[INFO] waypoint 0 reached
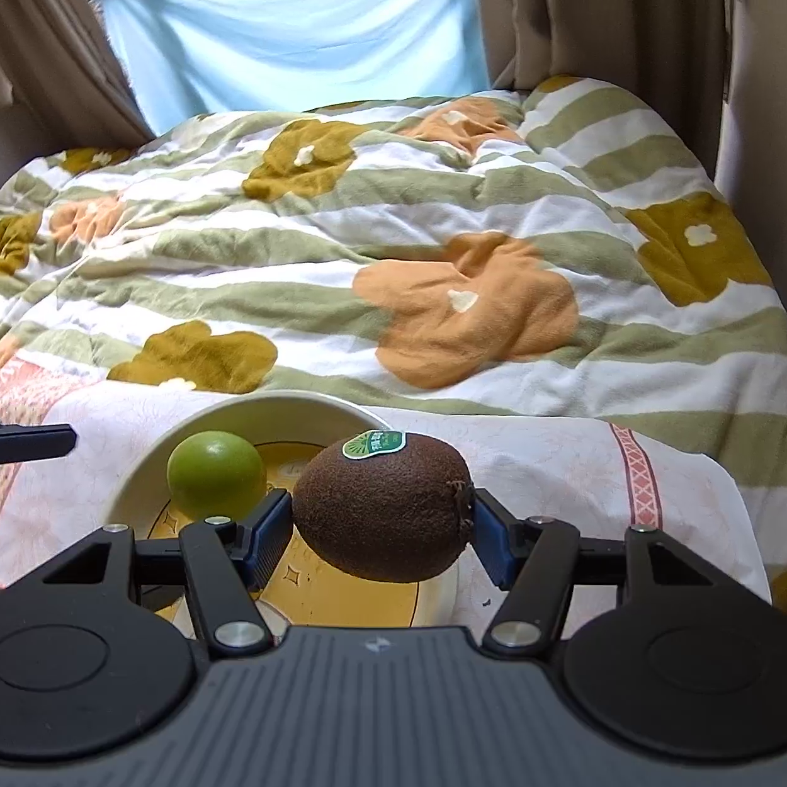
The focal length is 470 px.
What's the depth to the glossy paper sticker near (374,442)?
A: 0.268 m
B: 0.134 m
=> B
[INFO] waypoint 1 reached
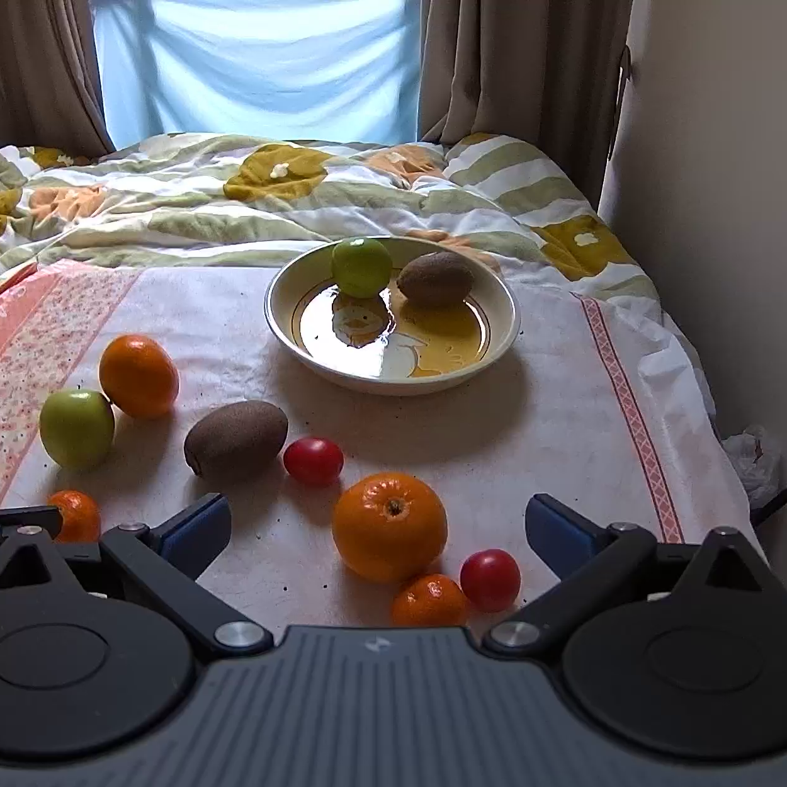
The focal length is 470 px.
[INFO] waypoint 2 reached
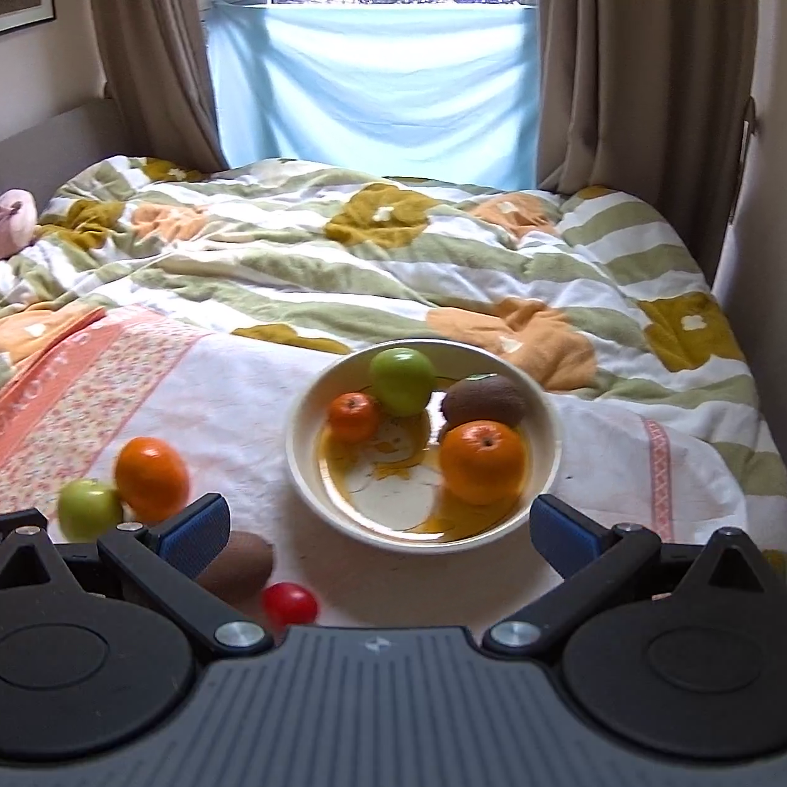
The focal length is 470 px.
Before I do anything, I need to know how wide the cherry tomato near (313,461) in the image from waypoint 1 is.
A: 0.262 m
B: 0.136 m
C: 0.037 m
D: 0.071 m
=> C
